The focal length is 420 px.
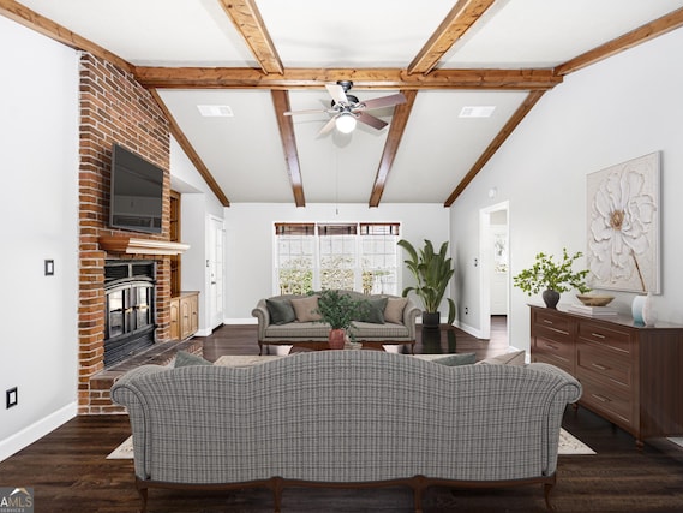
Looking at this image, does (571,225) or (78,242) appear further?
(571,225)

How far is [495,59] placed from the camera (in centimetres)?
435

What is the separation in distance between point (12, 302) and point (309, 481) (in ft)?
7.88

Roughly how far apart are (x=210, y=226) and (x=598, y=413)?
623cm

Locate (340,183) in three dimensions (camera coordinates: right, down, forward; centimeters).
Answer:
(-2, -130, 751)

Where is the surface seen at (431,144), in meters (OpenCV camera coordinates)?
(1.32, -1.64, 6.23)

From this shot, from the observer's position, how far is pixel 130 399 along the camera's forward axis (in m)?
2.08

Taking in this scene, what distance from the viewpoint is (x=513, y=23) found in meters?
3.53

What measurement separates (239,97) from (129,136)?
139 cm

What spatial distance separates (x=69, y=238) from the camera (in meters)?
3.53

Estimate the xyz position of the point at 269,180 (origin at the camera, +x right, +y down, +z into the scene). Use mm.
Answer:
(-1246, -1306, 7318)

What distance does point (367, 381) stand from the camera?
6.78 ft

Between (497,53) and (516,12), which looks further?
(497,53)

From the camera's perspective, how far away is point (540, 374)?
2.10 meters

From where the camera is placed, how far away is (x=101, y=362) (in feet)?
12.4

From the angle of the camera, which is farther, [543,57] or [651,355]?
[543,57]

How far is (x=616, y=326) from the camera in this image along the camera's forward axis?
3070mm

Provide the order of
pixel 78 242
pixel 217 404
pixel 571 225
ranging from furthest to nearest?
pixel 571 225 > pixel 78 242 > pixel 217 404

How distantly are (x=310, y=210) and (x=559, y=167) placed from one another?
4.82 meters

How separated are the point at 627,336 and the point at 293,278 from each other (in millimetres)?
6250

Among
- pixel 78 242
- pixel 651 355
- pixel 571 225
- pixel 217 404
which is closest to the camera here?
pixel 217 404

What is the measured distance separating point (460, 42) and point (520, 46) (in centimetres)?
59

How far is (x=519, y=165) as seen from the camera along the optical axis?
561 centimetres
